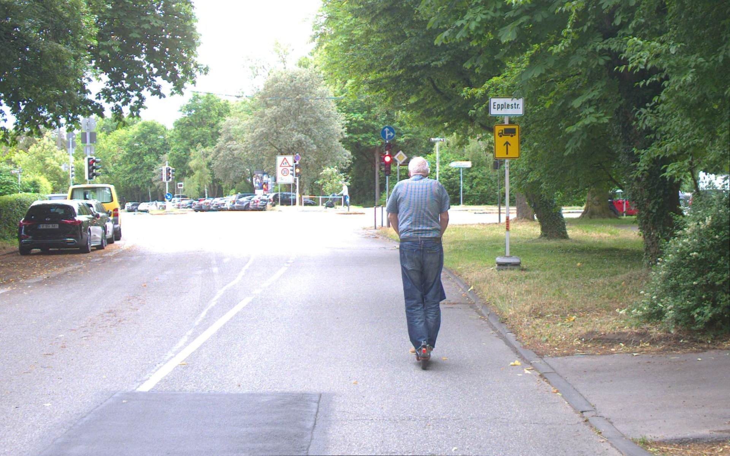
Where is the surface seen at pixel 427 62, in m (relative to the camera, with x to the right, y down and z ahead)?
(1.57, -3.86, 31.48)

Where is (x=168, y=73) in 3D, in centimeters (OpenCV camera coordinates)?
(-489, -377, 3285)

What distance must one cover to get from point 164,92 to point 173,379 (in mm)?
22060

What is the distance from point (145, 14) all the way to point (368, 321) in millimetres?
19585

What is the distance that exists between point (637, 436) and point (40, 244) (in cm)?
2720

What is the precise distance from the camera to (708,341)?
12.2 metres

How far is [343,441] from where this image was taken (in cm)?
824

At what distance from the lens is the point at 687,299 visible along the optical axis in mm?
12569

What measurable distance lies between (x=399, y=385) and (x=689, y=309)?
315 centimetres

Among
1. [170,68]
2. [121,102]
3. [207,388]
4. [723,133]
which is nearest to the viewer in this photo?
[207,388]

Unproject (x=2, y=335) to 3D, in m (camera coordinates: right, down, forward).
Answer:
(-3.98, 1.23, 14.41)

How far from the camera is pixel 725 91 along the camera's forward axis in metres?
12.6

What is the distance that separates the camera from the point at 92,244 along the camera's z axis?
34336 millimetres

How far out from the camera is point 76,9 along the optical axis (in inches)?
964

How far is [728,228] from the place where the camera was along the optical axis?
12157 mm

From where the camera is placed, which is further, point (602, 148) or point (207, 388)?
point (602, 148)

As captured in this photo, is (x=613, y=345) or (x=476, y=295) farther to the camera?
(x=476, y=295)

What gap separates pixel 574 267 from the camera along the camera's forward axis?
2314cm

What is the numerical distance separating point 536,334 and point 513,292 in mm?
3943

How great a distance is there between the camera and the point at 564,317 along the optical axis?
593 inches

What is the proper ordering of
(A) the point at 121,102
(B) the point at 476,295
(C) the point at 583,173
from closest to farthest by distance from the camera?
(B) the point at 476,295
(C) the point at 583,173
(A) the point at 121,102

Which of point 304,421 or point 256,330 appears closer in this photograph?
point 304,421

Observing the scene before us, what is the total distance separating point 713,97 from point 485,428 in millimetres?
5739
